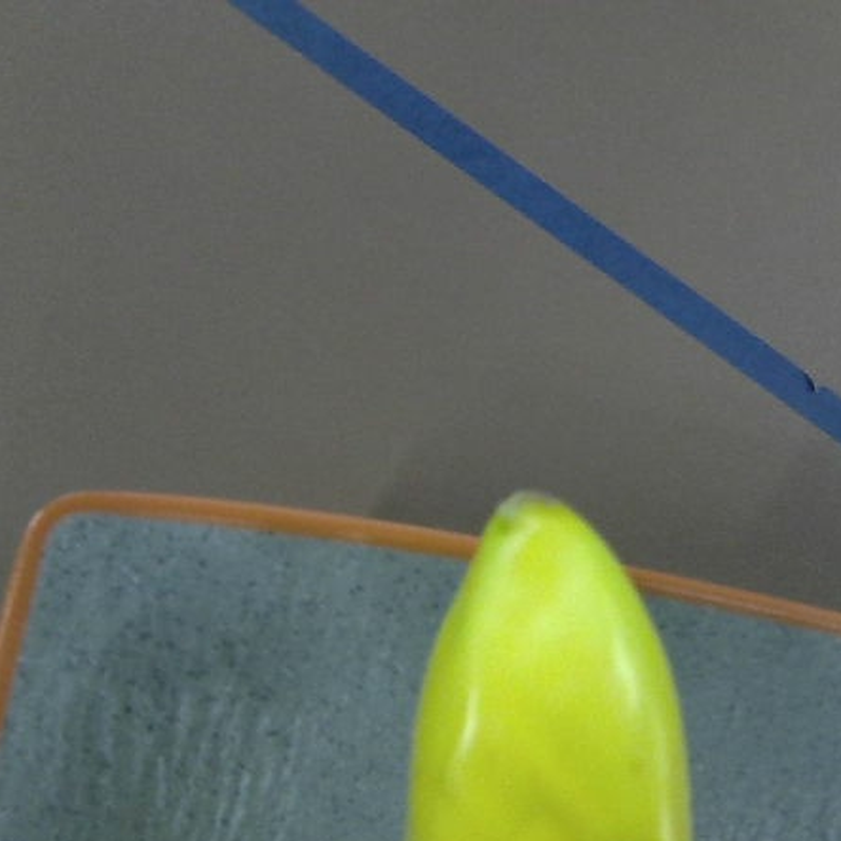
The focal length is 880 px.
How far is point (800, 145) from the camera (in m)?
0.232
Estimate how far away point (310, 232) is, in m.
0.214
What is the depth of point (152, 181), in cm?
21.0
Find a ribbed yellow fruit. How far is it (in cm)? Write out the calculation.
Position in the image: (549, 805)
Edge pixels: (420, 702), (676, 702)
Apparent size = 676 - 420 = 256 px
Real size ≈ 3.9 cm
Depth = focal length · real size / apparent size = 880 · 3.9 / 256 = 13.4 cm
